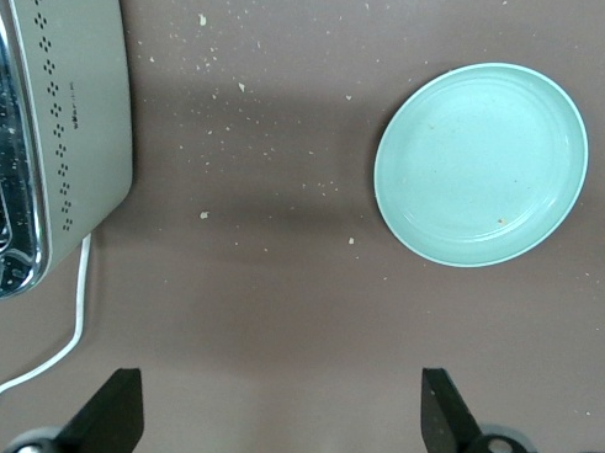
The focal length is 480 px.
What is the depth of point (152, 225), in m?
0.487
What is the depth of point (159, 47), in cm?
42.4
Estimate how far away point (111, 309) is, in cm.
52.4
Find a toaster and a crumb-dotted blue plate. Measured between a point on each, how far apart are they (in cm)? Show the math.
Toaster: pixel (22, 106), depth ≈ 26.7 cm
Crumb-dotted blue plate: pixel (483, 156), depth ≈ 46.0 cm
Offset in the image plane ≈ 32.8 cm
Depth offset = 46.0 − 26.7 = 19.3 cm
Total distance = √(offset in the image plane² + depth offset²) = √(32.8² + 19.3²) = 38.1 cm
